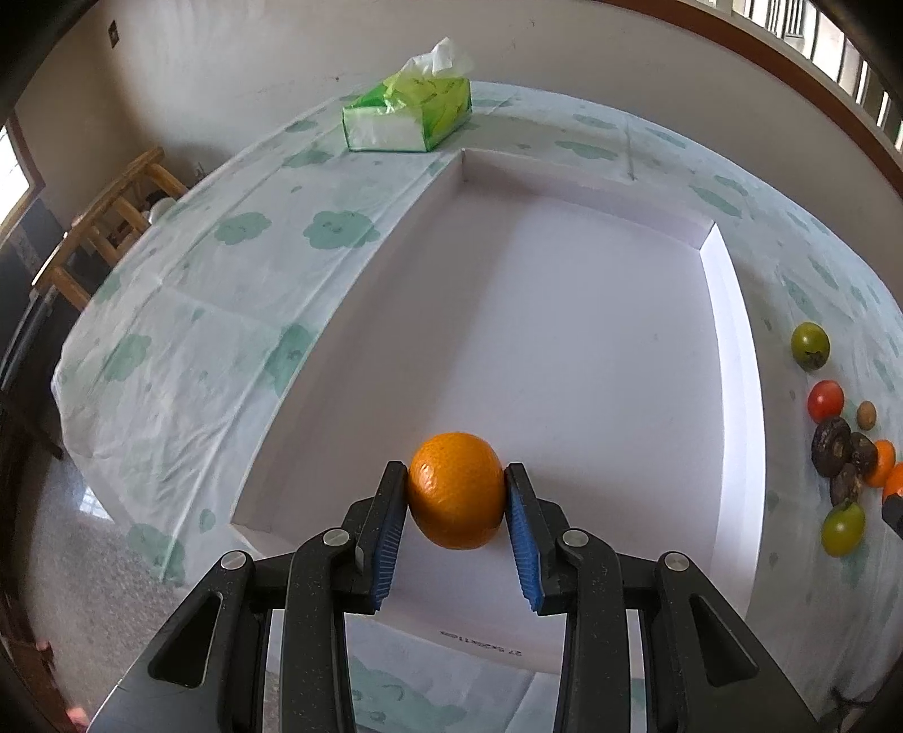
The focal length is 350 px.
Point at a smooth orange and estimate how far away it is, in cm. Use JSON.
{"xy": [456, 479], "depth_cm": 9.9}
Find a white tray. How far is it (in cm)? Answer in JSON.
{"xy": [556, 314], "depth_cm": 17.8}
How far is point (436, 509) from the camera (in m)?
0.099
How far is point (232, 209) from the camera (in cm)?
25.7
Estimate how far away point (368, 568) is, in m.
0.068
